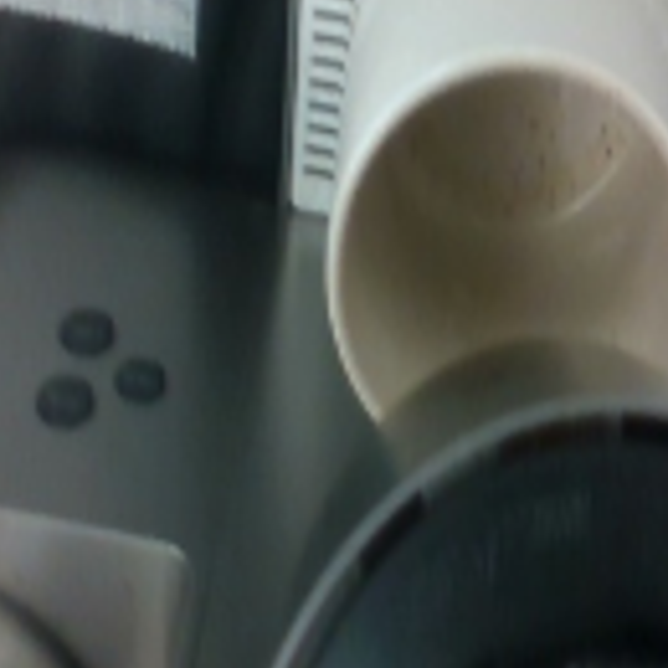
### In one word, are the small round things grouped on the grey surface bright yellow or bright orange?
Neither.

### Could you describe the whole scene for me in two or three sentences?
A pale, open cylindrical container with dark specks inside sits on a dark grey surface, with a dark rounded rim in front of it. Off to the left are some small dark round objects, and a light-coloured object with a rounded corner lies below them. A white item with a row of dark slots or stripes stands behind, and the picture is rather blurry.

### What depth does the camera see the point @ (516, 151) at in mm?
approximately 392 millimetres

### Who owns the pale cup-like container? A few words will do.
Can't tell from the photo.

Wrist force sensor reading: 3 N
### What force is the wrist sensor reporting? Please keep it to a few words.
3 N.

